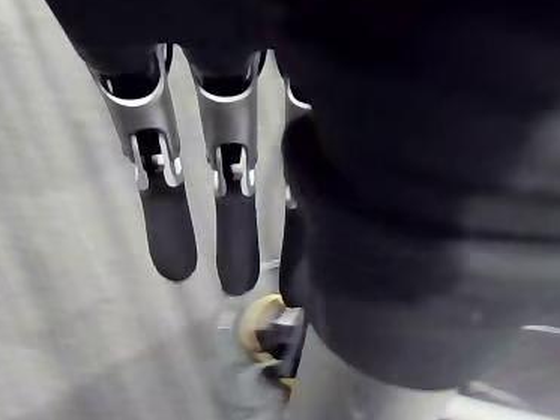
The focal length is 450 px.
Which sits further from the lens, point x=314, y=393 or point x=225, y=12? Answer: Comparing how far point x=225, y=12 and point x=314, y=393 are from the camera, the farther is point x=314, y=393.
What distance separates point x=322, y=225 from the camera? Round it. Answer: In camera coordinates, point x=322, y=225 has a depth of 8 centimeters.
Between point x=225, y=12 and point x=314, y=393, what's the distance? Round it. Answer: The straight-line distance between point x=225, y=12 and point x=314, y=393 is 11 centimeters.
